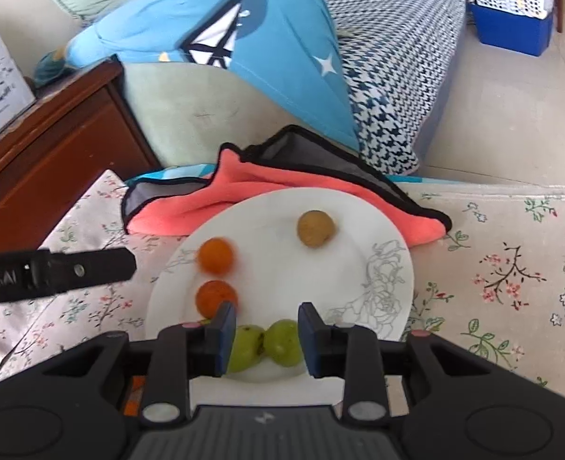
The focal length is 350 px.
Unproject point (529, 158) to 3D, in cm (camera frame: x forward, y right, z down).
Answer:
(73.7, 65.0, -18.5)

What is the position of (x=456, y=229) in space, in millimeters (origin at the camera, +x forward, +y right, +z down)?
(257, 140, 0)

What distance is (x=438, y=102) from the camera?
29.43 inches

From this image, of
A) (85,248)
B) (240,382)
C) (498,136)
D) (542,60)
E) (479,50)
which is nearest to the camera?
(240,382)

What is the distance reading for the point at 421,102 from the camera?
64.5cm

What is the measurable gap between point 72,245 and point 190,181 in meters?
0.17

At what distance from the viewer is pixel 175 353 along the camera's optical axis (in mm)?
77

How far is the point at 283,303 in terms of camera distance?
24.9cm

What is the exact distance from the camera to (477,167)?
0.78 metres

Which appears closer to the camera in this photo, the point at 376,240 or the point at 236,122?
the point at 376,240

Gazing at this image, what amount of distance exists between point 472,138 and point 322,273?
33.05 inches

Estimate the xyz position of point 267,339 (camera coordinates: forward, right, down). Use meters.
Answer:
(0.207, -0.009, 0.067)

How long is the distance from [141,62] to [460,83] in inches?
44.99

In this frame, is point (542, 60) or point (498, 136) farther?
point (542, 60)

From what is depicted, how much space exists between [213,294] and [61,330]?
195 mm

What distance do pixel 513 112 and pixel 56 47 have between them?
4.201ft

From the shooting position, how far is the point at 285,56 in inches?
11.66

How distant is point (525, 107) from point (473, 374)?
3.891 ft

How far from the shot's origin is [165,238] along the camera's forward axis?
0.36m

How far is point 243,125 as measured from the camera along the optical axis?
38.5 centimetres

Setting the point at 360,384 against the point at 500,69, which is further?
the point at 500,69

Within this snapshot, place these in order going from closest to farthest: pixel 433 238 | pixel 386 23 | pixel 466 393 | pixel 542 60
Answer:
pixel 466 393
pixel 433 238
pixel 386 23
pixel 542 60

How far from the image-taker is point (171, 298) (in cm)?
27.4
